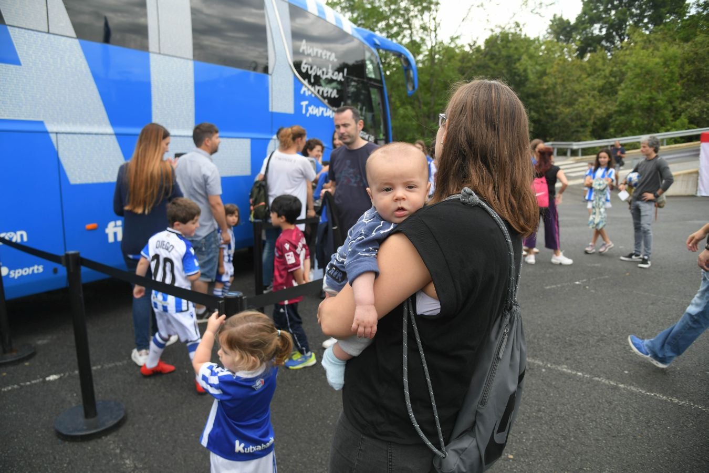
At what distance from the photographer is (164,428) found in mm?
3264

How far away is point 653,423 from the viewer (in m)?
3.43

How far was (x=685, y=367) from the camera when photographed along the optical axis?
432 cm

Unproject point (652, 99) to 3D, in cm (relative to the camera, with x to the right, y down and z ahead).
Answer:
(329, -151, 540)

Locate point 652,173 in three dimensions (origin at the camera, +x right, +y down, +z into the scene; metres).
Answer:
(4.64, -0.98, 7.62)

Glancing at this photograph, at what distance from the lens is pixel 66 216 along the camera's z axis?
4703mm

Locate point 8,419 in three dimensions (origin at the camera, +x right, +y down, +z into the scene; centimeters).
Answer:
(-235, 124, 332)

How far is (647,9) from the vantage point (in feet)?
14.8

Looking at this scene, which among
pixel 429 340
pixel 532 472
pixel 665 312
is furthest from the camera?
pixel 665 312

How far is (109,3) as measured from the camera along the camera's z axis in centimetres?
491

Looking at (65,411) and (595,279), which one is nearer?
(65,411)

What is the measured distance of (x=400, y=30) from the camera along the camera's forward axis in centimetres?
2070

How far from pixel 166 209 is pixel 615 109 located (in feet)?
22.2

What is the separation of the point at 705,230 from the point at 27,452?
478cm

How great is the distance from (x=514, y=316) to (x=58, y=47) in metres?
4.86

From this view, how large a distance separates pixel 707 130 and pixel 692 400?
7.23 feet

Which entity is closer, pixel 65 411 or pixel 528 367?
pixel 65 411

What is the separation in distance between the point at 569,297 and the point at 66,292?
6480 mm

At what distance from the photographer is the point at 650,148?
7488 mm

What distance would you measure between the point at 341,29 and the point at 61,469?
7165 millimetres

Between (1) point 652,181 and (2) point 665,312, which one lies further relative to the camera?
(1) point 652,181

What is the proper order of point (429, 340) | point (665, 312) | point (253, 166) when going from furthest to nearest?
point (253, 166) > point (665, 312) > point (429, 340)

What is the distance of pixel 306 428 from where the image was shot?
3316 mm
